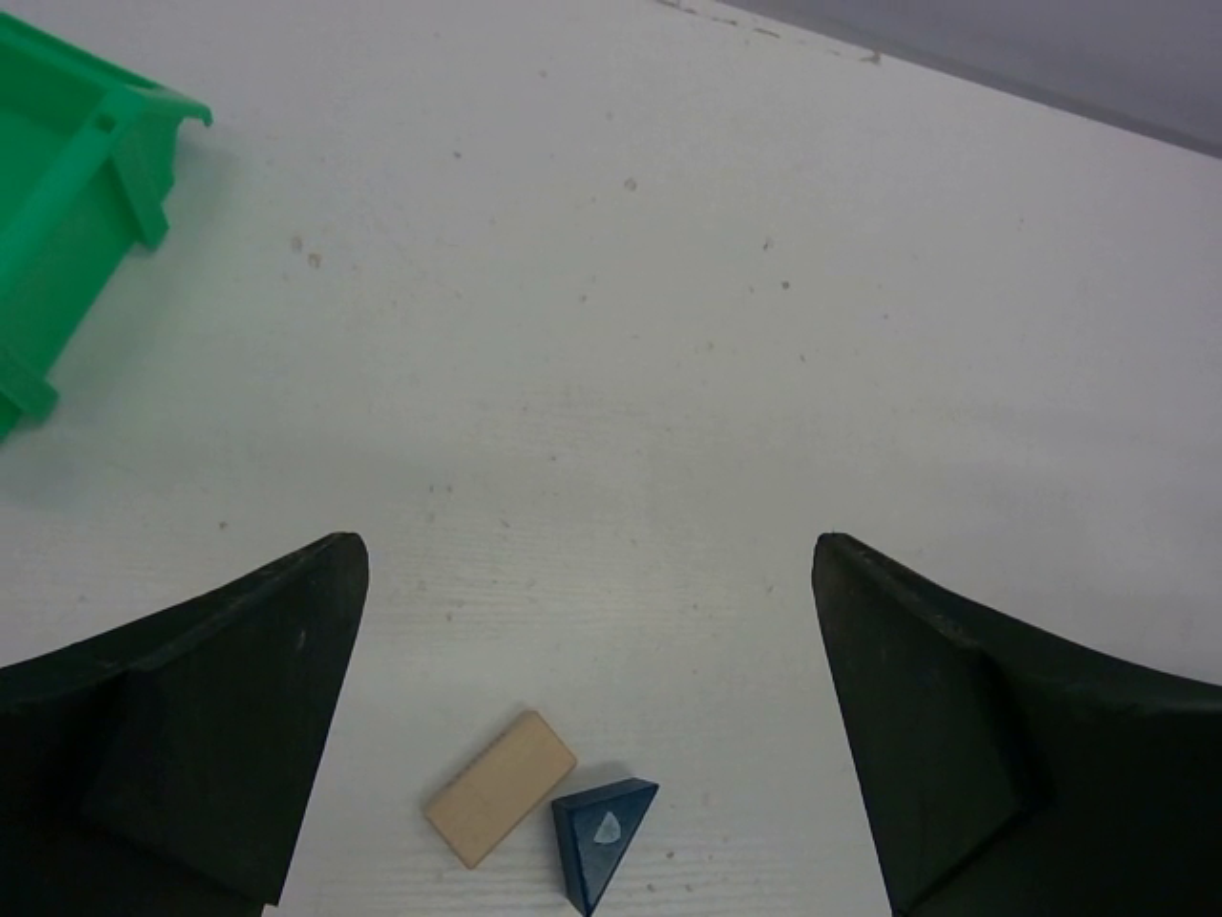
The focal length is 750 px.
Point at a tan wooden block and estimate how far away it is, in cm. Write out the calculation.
Position in the image: (520, 768)
Opposite edges: (446, 839), (555, 735)
Span in the image = sqrt((555 - 446)**2 + (839 - 735)**2) = 151 px
Actual span ~ 5.8 cm
Distance from the camera = focal length * actual span / span in the image = 750 * 5.8 / 151 = 28.8 cm
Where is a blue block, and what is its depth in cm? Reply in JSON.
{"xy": [600, 820], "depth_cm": 29.8}
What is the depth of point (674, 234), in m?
0.428
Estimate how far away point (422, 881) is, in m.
0.297
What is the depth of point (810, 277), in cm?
45.2
